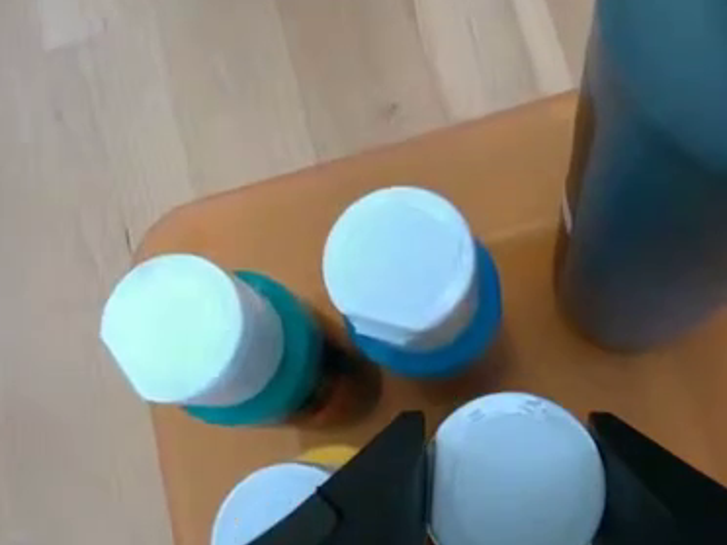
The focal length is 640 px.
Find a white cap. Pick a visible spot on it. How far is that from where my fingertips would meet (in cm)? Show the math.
Where the fingertips would meet: at (511, 442), depth ~ 10.9 cm
White cap: at (190, 325), depth ~ 11.2 cm
Forward = object depth - fingertip depth = 11.2 - 10.9 = 0.3 cm
Right of the fingertips ~ -5.6 cm
Down from the fingertips ~ -2.0 cm
Total distance = sqrt(forward**2 + right**2 + down**2) = sqrt(0.3**2 + (-5.6)**2 + (-2.0)**2) = 6.0 cm
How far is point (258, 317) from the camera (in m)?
0.12
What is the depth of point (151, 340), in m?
0.11
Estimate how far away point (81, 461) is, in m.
0.22
